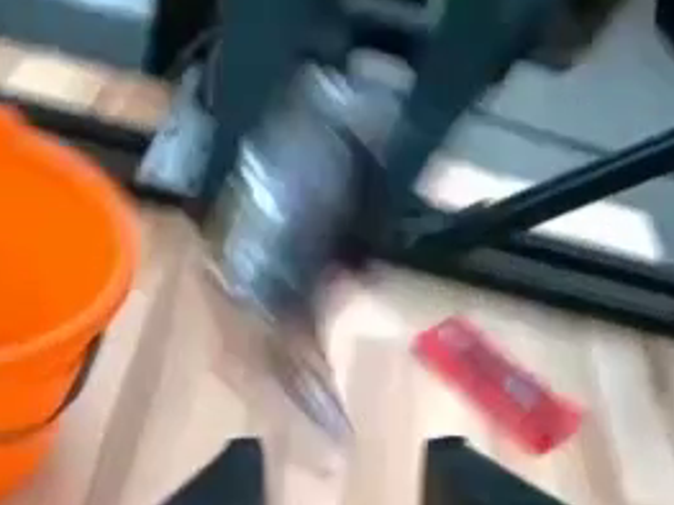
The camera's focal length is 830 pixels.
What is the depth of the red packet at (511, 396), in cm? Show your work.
True size: about 11.4 cm
Edge pixels: (428, 332), (565, 439)
Size in the image = sqrt((565 - 428)^2 + (439 - 332)^2) = 174 px
Depth = focal length * true size / size in the image = 830 * 11.4 / 174 = 54.4 cm
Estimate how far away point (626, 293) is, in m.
0.654
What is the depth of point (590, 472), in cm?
51.7
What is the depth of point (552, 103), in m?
3.175
